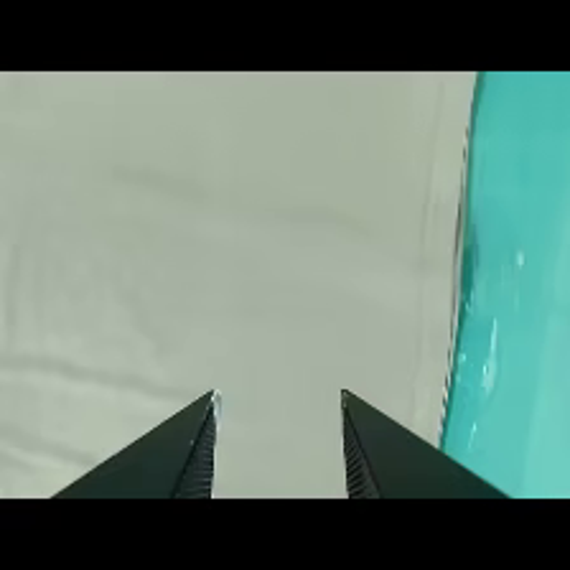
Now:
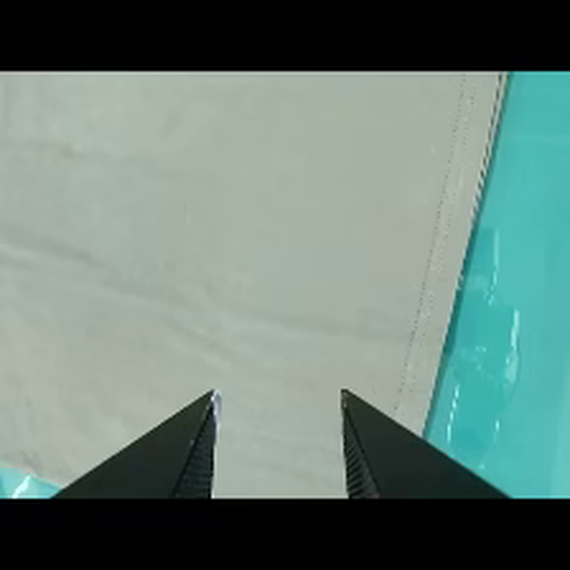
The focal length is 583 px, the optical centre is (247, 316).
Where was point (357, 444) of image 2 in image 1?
on the gripper
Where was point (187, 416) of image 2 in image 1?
on the gripper
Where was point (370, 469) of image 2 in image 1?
on the gripper
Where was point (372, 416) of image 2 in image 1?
on the gripper
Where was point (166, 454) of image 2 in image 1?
on the gripper
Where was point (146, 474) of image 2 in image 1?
on the gripper
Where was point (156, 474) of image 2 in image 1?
on the gripper
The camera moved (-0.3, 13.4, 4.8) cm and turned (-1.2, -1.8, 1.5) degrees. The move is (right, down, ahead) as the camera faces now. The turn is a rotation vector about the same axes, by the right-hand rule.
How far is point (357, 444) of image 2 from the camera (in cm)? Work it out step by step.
Match in image 1: it moves with the camera, so can't triangulate
Depth by eye ~ 14.3 cm
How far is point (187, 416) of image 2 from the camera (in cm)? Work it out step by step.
Match in image 1: it moves with the camera, so can't triangulate
Depth by eye ~ 14.5 cm
